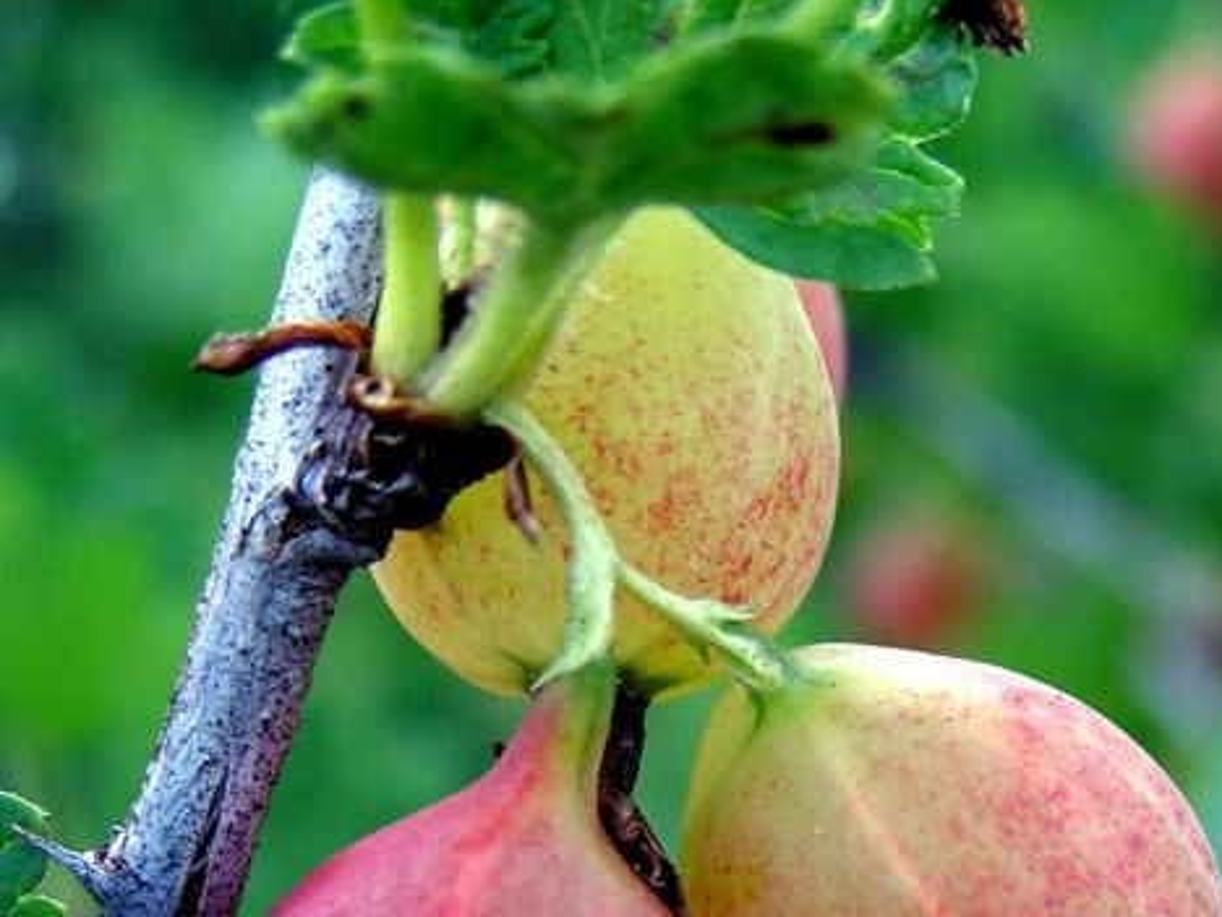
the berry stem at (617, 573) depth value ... 10.7 cm
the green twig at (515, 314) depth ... 10.1 cm
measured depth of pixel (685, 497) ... 11.5 cm
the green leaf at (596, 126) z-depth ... 9.3 cm
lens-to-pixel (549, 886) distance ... 10.7 cm
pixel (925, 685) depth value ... 11.7 cm
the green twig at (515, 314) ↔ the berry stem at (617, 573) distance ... 1.0 cm
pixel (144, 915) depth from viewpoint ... 11.1 cm
